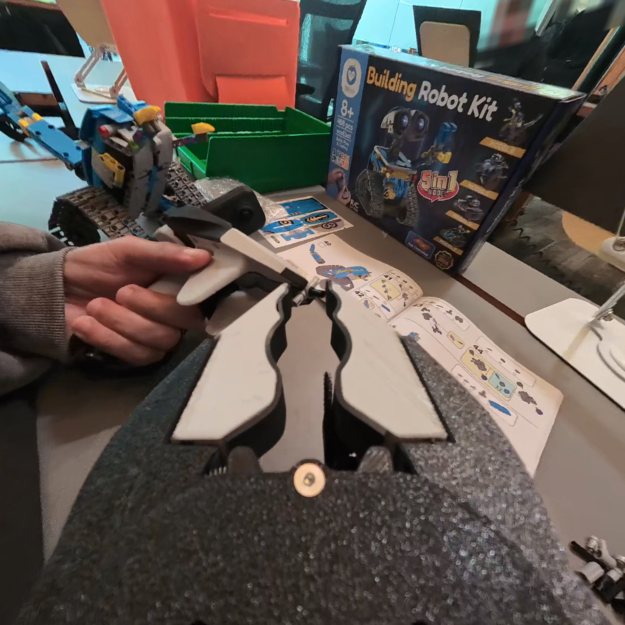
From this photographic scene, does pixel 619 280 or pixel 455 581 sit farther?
pixel 619 280

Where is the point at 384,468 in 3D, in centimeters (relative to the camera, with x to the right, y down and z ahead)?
(1.6, 3.4, 5.6)

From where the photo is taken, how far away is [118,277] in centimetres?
18.5

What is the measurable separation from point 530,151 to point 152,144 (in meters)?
0.393

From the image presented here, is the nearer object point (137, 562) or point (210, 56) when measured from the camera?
point (137, 562)

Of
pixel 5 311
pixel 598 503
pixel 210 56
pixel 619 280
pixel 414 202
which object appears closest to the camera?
pixel 5 311

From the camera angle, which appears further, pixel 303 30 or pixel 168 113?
pixel 303 30

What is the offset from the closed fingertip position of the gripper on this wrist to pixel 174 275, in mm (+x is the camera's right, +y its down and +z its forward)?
(-100, -12, 40)

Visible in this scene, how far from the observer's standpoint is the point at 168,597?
0.038 meters

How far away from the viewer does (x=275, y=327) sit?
0.100 metres

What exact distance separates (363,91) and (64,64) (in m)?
1.384

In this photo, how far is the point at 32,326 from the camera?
17.3 cm

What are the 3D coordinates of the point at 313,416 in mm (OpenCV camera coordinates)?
(1, 92, 232)

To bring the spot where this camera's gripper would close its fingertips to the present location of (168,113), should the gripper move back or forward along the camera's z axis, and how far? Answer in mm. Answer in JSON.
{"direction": "forward", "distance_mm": 347}

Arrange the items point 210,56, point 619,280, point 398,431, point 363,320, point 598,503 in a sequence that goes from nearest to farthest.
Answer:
point 398,431
point 363,320
point 598,503
point 210,56
point 619,280

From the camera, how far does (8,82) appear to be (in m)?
0.773

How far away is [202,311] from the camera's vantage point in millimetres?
200

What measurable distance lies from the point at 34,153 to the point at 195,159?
32.2cm

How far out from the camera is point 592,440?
255 millimetres

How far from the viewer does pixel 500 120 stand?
0.931 ft

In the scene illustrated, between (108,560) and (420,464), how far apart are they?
0.192ft

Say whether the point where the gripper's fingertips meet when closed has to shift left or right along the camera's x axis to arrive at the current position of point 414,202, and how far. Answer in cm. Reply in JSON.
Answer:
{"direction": "right", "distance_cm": 16.0}

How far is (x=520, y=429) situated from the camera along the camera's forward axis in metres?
0.251

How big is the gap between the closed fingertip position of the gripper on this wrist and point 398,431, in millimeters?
101

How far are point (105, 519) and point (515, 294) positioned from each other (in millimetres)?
507

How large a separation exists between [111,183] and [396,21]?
16.406 feet

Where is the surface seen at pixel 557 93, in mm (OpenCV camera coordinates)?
(240, -215, 257)
